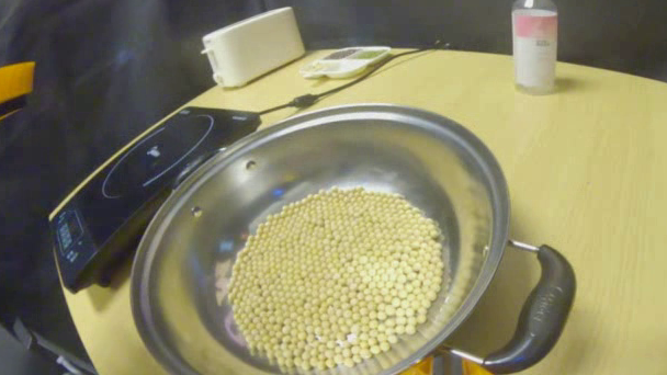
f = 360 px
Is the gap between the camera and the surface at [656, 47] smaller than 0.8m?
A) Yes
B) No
A
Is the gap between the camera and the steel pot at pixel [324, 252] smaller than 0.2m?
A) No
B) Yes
A
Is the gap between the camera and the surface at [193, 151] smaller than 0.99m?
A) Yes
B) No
A
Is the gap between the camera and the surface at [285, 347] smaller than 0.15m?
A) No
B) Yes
A
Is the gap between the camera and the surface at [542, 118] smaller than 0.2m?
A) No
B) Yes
A
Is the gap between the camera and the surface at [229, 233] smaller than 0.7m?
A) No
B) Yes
B
